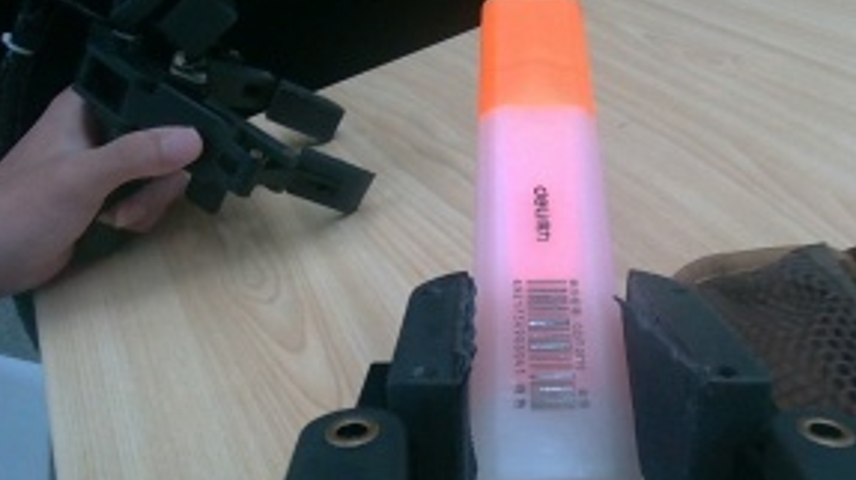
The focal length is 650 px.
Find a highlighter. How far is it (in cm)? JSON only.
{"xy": [550, 392], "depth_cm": 8.4}
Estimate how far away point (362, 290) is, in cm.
29.2
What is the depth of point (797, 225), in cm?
28.4
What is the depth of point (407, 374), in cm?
7.4
